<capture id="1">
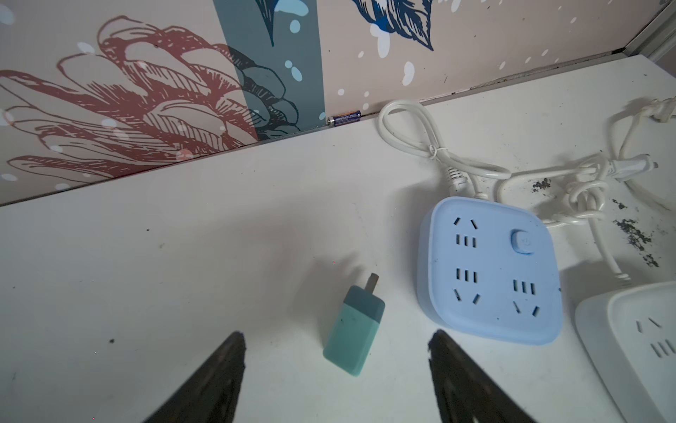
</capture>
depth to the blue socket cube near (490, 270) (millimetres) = 178
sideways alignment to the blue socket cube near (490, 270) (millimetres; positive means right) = 117
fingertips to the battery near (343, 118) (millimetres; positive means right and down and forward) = 14, -44, 262
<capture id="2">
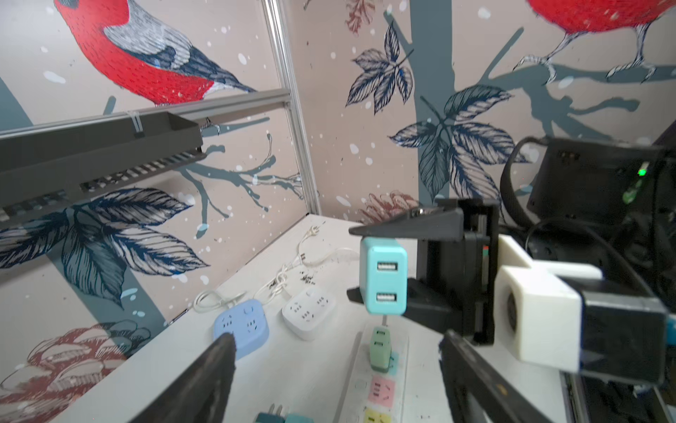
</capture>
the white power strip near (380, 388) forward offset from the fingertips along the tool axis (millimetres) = 136
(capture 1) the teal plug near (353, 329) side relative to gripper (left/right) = right
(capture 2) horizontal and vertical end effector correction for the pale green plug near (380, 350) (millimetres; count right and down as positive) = 67, 243
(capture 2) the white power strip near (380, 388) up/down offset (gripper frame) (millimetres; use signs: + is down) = 287
